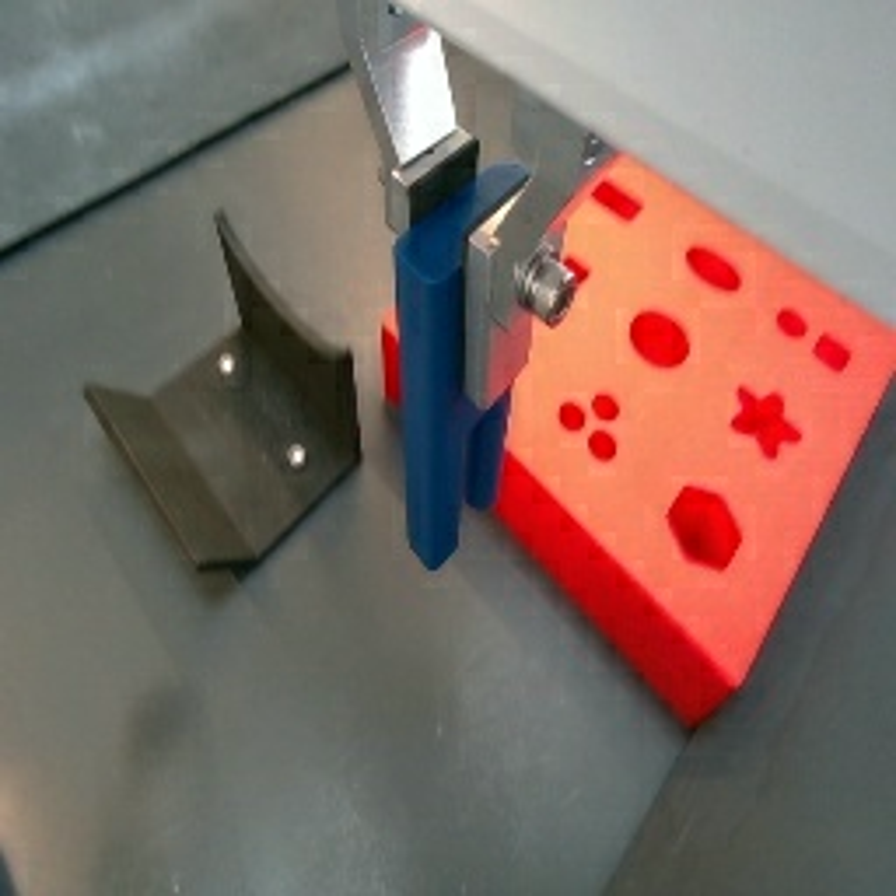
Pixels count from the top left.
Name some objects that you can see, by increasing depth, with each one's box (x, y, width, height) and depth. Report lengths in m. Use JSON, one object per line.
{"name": "red shape sorter block", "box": [497, 158, 399, 566], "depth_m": 0.288}
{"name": "black metal bracket", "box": [84, 214, 276, 356], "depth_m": 0.330}

